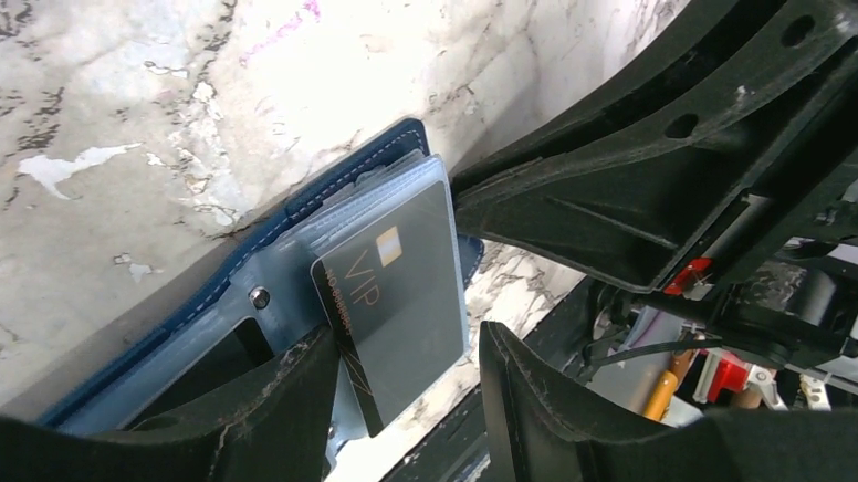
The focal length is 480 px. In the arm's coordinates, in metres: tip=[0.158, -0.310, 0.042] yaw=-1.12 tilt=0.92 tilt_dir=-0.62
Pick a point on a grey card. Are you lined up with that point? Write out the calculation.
Grey card: pixel (398, 287)
Where the gripper would land, going straight down: (384, 317)
Error right in the image ~ 0.006 m
Error up in the image ~ 0.008 m
Image right, in the arm's axes = (cos(yaw), sin(yaw)) = (cos(-1.12), sin(-1.12)) = (0.436, -0.900)
Image up, in the arm's axes = (-sin(yaw), cos(yaw)) = (0.900, 0.436)
Move = error right * image right + error up * image up = 0.006 * (0.436, -0.900) + 0.008 * (0.900, 0.436) = (0.010, -0.002) m
Goal = tip + move = (0.158, -0.310) + (0.010, -0.002) = (0.168, -0.312) m
Length of the move = sqrt(0.010**2 + (-0.002)**2) = 0.010 m
Lined up (within 0.02 m)? 0.010 < 0.02, so yes
